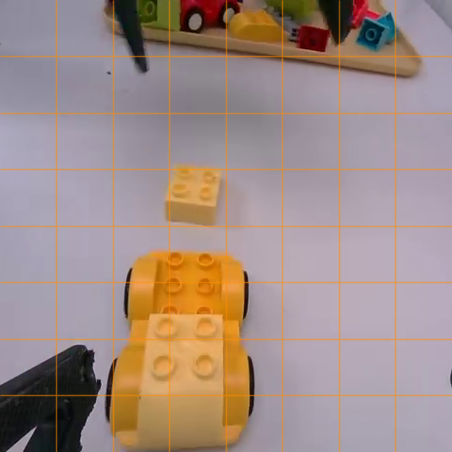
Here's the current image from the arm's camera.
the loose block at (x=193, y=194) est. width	0.031 metres
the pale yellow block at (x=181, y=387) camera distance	0.144 metres
